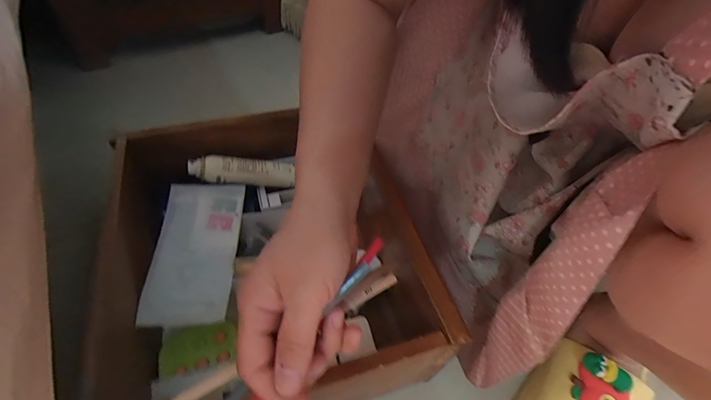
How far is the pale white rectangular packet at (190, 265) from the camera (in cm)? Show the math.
Edges: (200, 184), (179, 327)
Actual size ≈ 16.1 cm
Apparent size = √((200 − 179)² + (327 − 184)²) = 145 px
Focal length ≈ 350 px
Depth = focal length × actual size ÷ apparent size = 350 × 16.1 ÷ 145 = 38.9 cm
